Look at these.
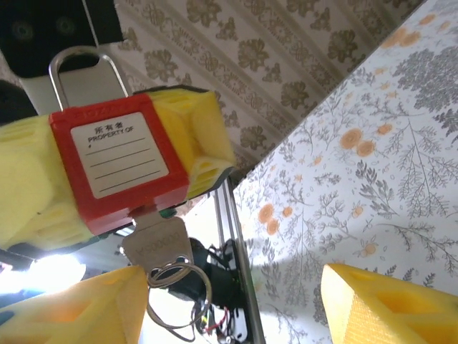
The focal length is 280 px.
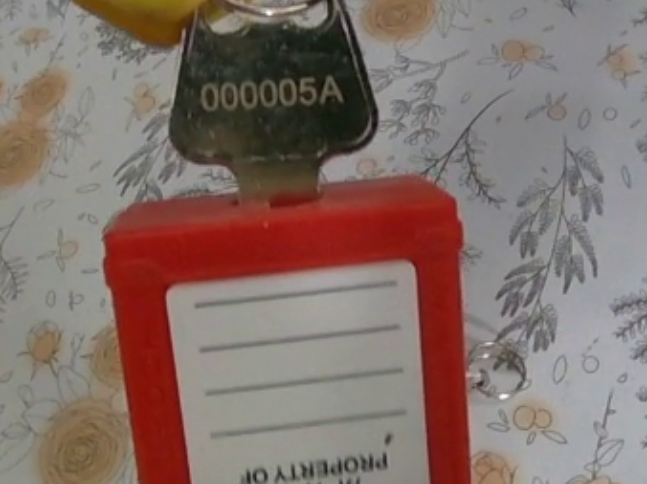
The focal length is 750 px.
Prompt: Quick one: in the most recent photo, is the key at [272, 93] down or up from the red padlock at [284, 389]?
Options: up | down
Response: up

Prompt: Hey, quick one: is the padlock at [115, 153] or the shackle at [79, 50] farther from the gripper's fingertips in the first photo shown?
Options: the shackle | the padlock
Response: the shackle

